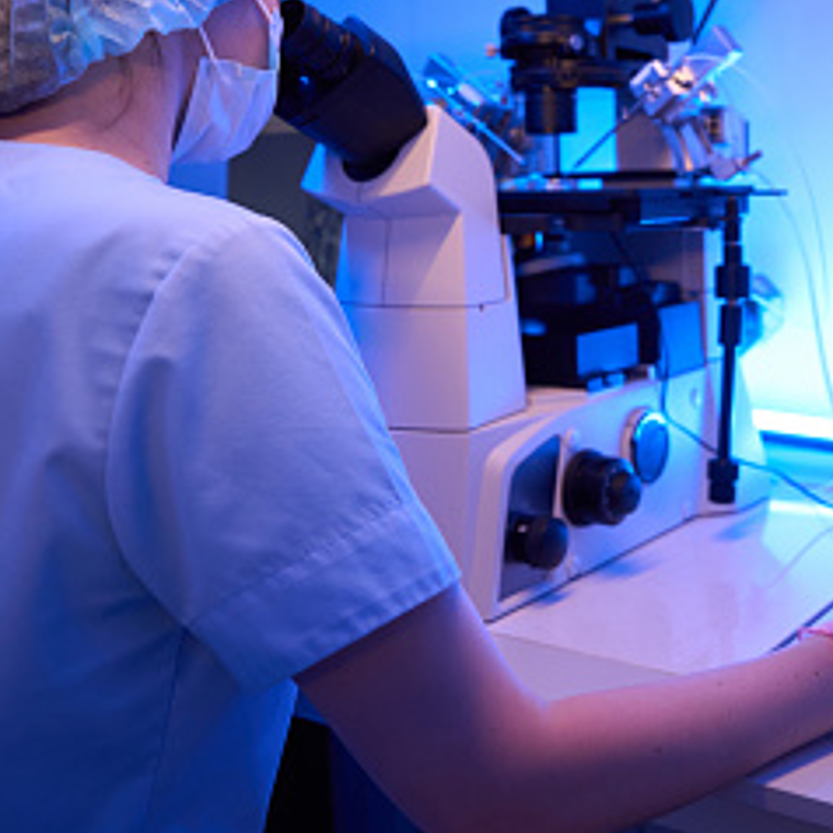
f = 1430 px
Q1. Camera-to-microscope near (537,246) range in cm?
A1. 129.1

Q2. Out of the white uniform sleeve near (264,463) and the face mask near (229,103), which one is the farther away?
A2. face mask

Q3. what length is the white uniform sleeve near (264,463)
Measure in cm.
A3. 21.5

